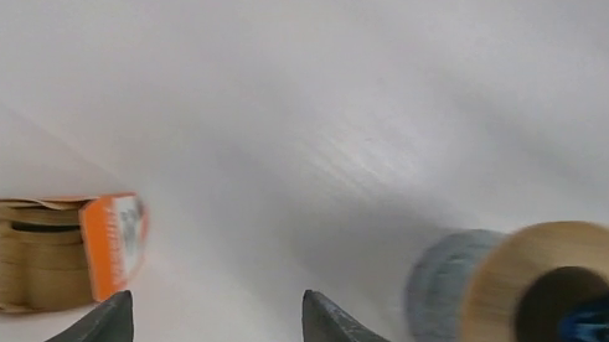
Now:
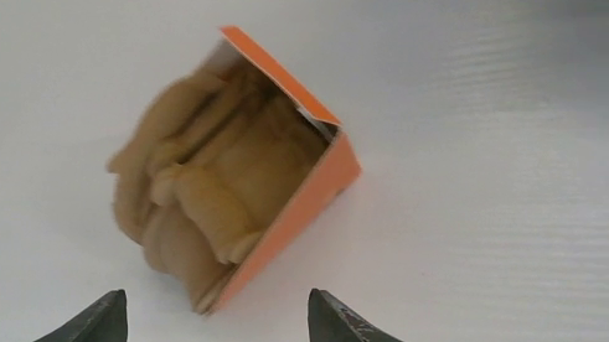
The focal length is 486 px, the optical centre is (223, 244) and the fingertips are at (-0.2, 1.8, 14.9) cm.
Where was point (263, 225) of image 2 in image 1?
[37, 307]
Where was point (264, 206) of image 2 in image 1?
[48, 295]
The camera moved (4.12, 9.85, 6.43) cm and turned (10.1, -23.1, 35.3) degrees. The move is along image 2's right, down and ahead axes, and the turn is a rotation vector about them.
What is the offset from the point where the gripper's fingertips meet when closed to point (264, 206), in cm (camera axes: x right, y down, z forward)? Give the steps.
In image 1: (48, 295)
Lens distortion: small
With the camera's turn undone = (48, 295) rotated by (-10.1, 23.1, -35.3) degrees = (324, 410)
Disparity in y = 410 - 206 = 204 px
Pixels from centre = 410 - 244 = 166 px
Depth = (focal length × move down - pixels from centre × move ahead) / disparity = (486 × 9.85 - 166 × 6.43) / 204 = (4787.1 - 1067.38) / 204 = 3719.72 / 204 = 18.2 cm
Right of the camera = (x - centre x) × depth / focal length = (264 - 223) × 18.2 / 486 = 1.5 cm
Down from the camera = (y - centre y) × depth / focal length = (206 - 244) × 18.2 / 486 = -1.4 cm
Offset = (right, down, depth) - fingertips = (1.5, -1.4, 18.2) - (-0.2, 1.8, 14.9) = (1.7, -3.2, 3.3) cm
Between the fingers? no
